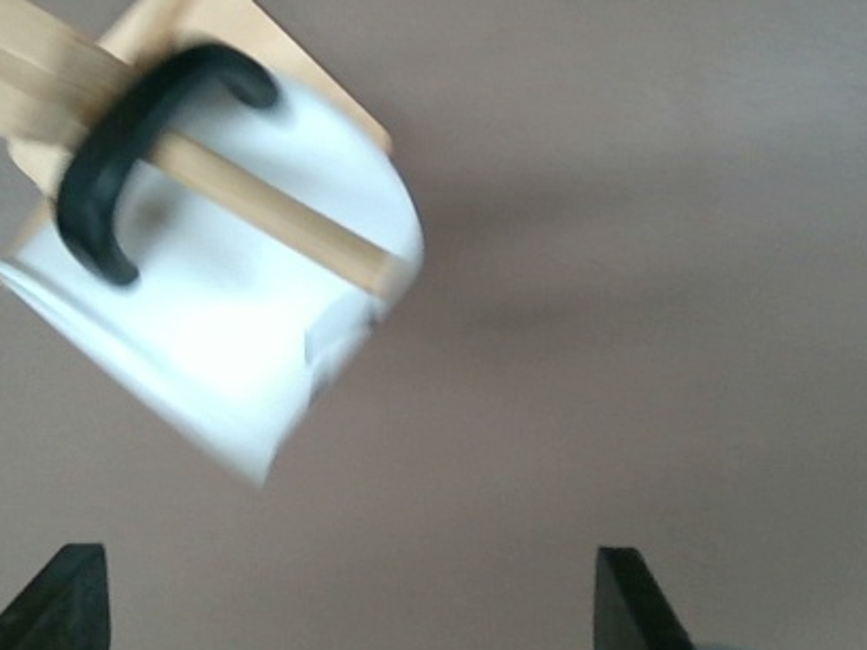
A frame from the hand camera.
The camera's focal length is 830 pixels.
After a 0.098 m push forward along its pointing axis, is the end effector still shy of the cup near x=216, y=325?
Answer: No
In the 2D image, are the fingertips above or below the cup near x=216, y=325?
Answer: In the 2D image, the fingertips are below the cup near x=216, y=325.
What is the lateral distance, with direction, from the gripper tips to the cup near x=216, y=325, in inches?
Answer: Estimate: 1.5 in to the left.
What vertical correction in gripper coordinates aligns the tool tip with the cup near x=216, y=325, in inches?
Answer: Move the gripper 1.8 in up.
